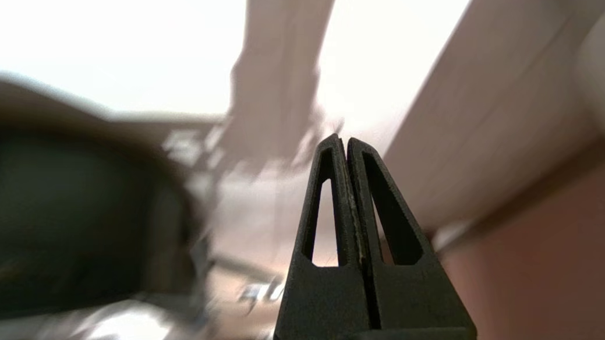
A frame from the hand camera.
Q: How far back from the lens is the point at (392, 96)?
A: 499 millimeters
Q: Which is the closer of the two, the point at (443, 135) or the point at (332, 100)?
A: the point at (332, 100)
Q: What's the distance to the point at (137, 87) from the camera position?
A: 437 millimeters
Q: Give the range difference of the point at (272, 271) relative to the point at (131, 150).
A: 637 millimeters
